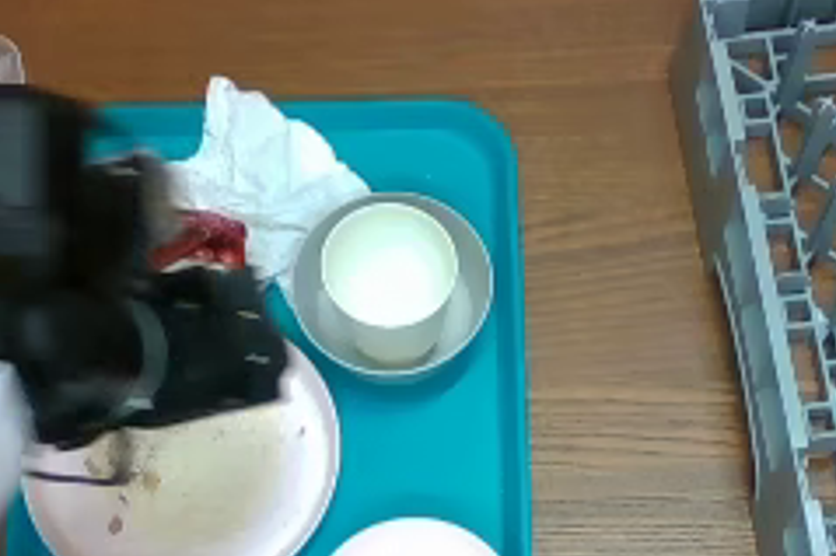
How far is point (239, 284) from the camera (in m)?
0.743
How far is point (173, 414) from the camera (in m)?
0.722
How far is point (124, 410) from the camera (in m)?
0.712
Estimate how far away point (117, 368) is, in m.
0.676
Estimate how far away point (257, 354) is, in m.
0.733
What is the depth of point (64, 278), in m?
0.590
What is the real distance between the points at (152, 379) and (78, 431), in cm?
5.2
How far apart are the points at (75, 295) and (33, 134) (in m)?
0.069
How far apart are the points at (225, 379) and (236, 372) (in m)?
0.021
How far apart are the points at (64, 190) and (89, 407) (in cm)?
9.9
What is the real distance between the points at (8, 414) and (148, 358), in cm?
16.8
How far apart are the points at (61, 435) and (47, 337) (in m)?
0.184
